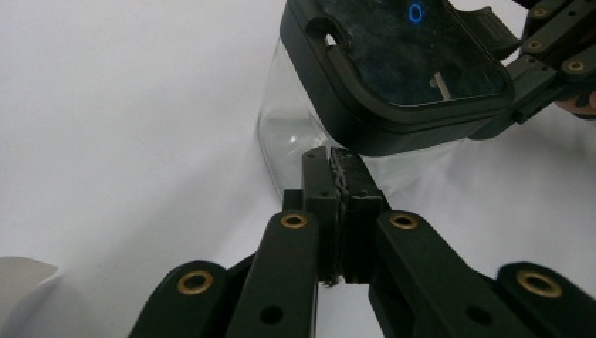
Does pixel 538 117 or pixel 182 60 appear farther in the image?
pixel 538 117

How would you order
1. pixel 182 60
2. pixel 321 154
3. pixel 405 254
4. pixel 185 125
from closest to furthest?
pixel 405 254, pixel 321 154, pixel 185 125, pixel 182 60

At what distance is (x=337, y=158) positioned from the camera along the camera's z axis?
95 millimetres

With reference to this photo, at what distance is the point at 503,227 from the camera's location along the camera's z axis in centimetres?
19.3

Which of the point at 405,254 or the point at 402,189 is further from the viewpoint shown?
the point at 402,189

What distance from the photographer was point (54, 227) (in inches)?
4.93

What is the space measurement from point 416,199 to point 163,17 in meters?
0.199

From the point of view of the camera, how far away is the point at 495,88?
10.9cm

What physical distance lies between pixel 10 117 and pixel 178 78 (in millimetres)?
79

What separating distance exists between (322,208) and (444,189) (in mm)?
146

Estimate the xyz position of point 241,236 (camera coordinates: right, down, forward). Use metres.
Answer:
(-0.026, 0.032, 0.145)

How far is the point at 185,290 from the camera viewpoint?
0.185ft

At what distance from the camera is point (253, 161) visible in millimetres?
167

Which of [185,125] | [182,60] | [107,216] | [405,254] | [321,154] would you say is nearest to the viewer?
[405,254]

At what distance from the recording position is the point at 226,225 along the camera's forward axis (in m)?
0.145

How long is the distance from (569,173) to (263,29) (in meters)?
0.262

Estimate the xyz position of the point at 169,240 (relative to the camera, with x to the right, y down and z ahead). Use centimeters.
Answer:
(-5.6, 3.1, 13.5)

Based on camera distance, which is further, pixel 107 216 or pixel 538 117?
pixel 538 117

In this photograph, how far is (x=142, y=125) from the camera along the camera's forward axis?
159mm

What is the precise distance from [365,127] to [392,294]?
42mm

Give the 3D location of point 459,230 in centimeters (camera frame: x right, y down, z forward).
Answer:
(9.5, 3.7, 18.2)

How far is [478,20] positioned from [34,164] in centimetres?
20.2

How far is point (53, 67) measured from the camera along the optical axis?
0.530ft
